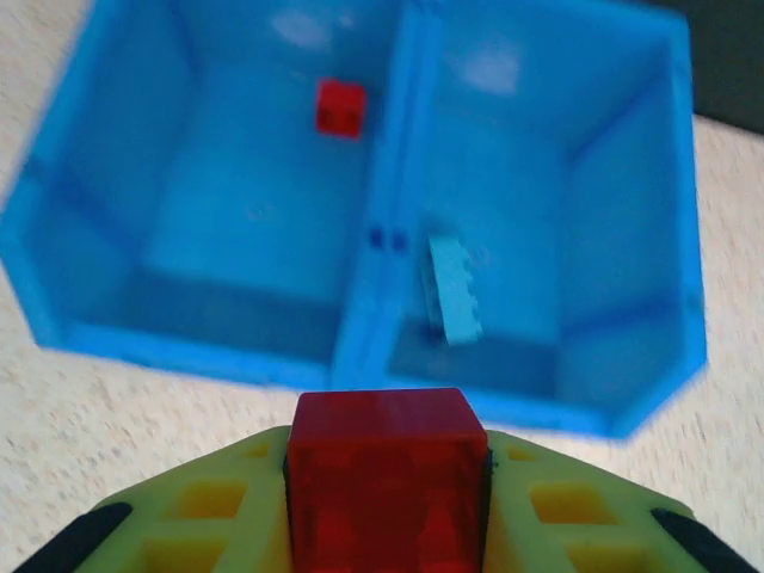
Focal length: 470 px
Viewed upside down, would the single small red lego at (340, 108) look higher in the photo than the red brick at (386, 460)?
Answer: no
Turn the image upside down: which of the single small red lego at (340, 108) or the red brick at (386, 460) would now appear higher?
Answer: the red brick
